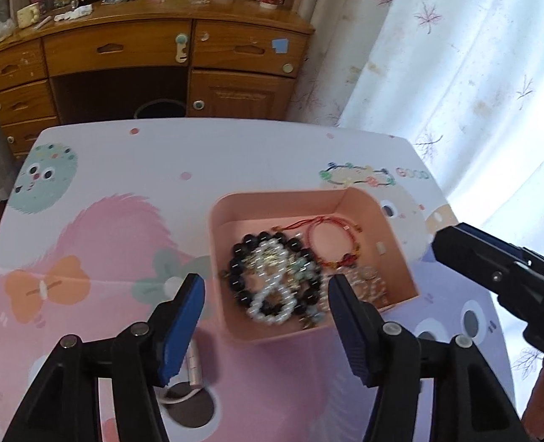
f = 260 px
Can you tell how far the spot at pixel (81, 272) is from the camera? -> It's 19.3 centimeters away.
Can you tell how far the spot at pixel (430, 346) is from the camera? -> It's 6.9 centimeters away.
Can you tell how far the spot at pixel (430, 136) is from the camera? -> It's 40.7 centimeters away.
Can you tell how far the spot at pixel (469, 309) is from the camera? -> It's 27.1 centimeters away.
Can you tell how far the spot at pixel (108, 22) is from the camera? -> It's 44.1 centimeters away.
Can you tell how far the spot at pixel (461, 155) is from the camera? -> It's 34.1 centimeters away.
